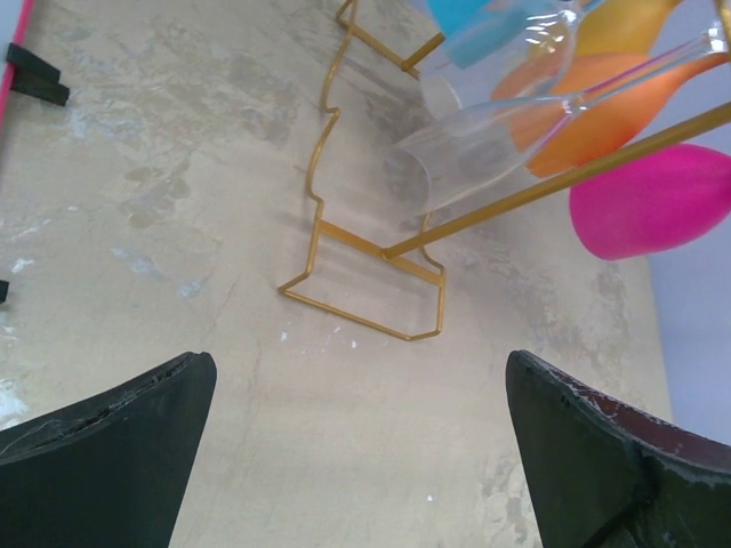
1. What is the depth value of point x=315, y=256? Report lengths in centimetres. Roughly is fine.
Looks like 46 cm.
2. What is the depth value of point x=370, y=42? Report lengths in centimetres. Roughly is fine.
Looks like 58 cm.
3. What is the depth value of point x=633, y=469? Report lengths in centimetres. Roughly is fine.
Looks like 7 cm.
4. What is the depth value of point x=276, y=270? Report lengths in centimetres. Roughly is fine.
Looks like 43 cm.
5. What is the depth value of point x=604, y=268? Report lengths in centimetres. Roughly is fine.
Looks like 77 cm.
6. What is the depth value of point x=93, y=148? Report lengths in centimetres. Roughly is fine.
Looks like 37 cm.
